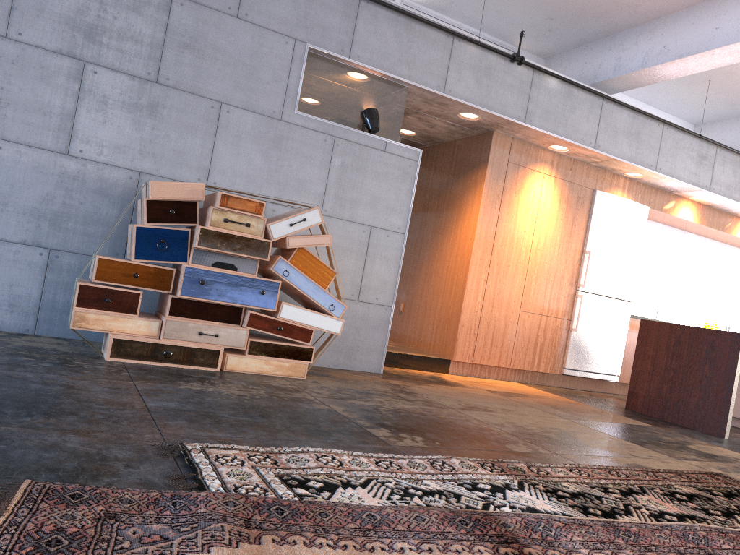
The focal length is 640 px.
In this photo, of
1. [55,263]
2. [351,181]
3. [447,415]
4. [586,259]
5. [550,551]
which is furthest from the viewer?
[586,259]

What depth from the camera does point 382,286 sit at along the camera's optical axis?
5959 mm

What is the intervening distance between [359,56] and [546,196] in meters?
2.88

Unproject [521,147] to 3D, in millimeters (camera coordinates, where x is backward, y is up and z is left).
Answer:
(-7192, 1623, -1394)

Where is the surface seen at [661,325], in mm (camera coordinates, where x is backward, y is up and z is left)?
(-6516, -347, -2692)

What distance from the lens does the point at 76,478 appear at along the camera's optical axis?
6.55 ft

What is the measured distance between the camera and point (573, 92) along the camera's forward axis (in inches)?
270

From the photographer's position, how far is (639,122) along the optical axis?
7351 millimetres

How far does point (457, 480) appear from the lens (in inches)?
106

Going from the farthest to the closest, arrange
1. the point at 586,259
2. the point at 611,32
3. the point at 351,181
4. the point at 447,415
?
the point at 586,259
the point at 611,32
the point at 351,181
the point at 447,415

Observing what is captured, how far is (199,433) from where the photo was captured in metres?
2.77

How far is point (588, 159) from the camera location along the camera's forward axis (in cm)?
748

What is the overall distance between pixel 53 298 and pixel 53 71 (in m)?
1.64

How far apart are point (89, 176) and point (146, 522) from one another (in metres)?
3.74

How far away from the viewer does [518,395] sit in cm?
621

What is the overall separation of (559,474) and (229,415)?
166 centimetres

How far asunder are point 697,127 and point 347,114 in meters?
6.00

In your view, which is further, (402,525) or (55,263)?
(55,263)

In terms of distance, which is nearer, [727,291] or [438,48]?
[438,48]

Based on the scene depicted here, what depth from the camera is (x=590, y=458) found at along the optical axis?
3.77 metres

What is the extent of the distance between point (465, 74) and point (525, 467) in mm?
4292

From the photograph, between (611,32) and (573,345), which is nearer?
(611,32)

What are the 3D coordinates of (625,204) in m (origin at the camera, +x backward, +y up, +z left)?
(-7.93, 1.08, -2.83)
